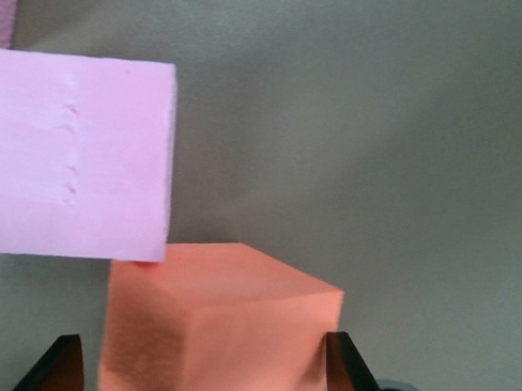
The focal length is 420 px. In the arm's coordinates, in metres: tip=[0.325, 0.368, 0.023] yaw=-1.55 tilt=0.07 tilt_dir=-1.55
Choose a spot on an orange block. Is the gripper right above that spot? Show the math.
Orange block: pixel (213, 356)
Where the gripper would land: (204, 340)
Offset right in the picture: about 0.001 m
Offset up in the picture: about 0.016 m (measured in the arm's xy plane; from this camera angle, the point appears below the landing spot)
Picture right, in the arm's axes = (cos(yaw), sin(yaw)) = (cos(-1.55), sin(-1.55)) = (0.021, -1.000)
Picture up, in the arm's axes = (-sin(yaw), cos(yaw)) = (1.000, 0.021)
Move = offset right * picture right + offset up * picture up = 0.001 * (0.021, -1.000) + 0.016 * (1.000, 0.021) = (0.016, -0.001) m
Goal = tip + move = (0.325, 0.368) + (0.016, -0.001) = (0.341, 0.367) m
Distance to move = sqrt(0.016^2 + (-0.001)^2) = 0.016 m
Lined up (within 0.02 m)? 0.016 < 0.02, so yes
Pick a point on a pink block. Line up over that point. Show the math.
Pink block: pixel (63, 137)
Where the gripper would land: (204, 340)
Offset right in the picture: about -0.040 m
Offset up in the picture: about 0.080 m
Picture right, in the arm's axes = (cos(yaw), sin(yaw)) = (cos(-1.55), sin(-1.55)) = (0.021, -1.000)
Picture up, in the arm's axes = (-sin(yaw), cos(yaw)) = (1.000, 0.021)
Move = offset right * picture right + offset up * picture up = -0.040 * (0.021, -1.000) + 0.080 * (1.000, 0.021) = (0.079, 0.042) m
Goal = tip + move = (0.325, 0.368) + (0.079, 0.042) = (0.404, 0.410) m
Distance to move = sqrt(0.079^2 + 0.042^2) = 0.089 m
Lined up before the move (within 0.02 m)? 0.089 >= 0.02, so no
